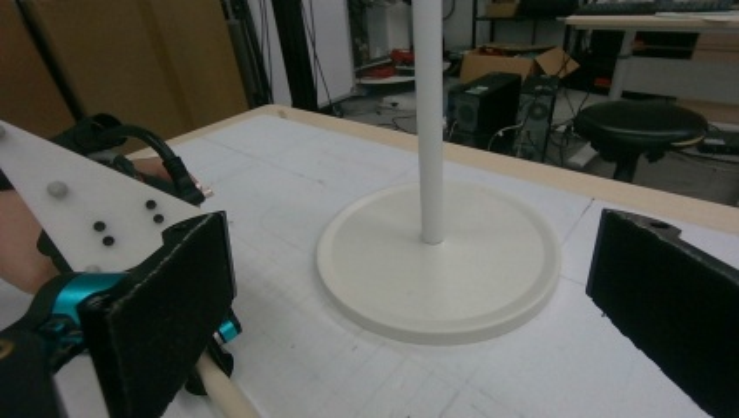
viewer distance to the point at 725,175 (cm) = 166.7
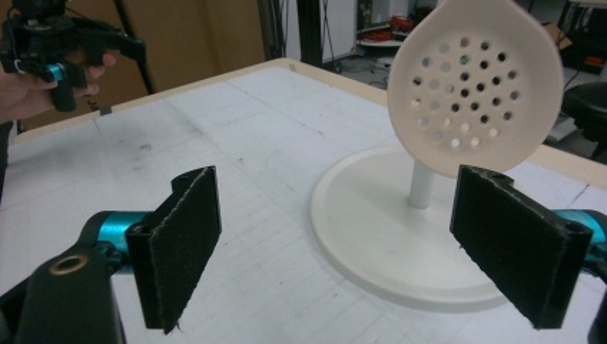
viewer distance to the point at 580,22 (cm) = 238.8
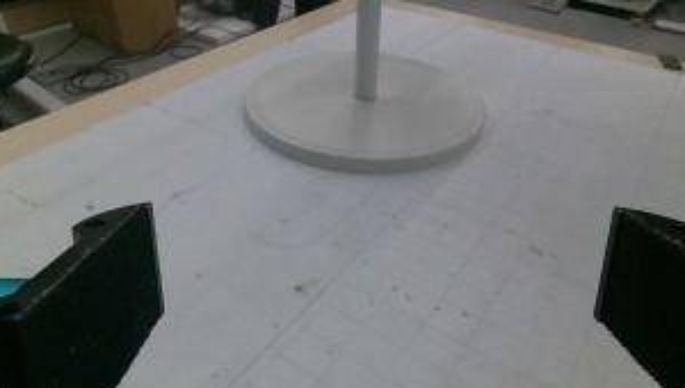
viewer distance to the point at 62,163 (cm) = 36.2
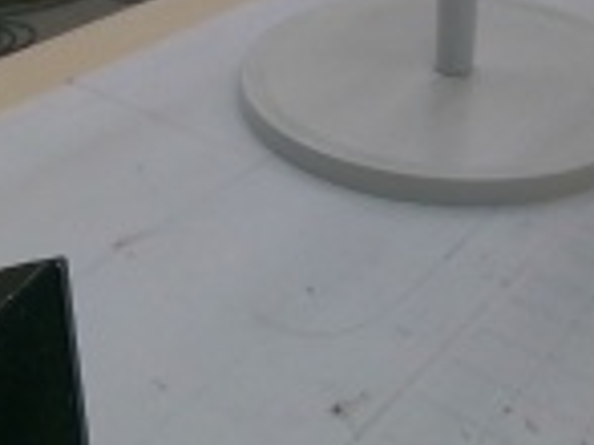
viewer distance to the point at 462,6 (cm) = 41.3
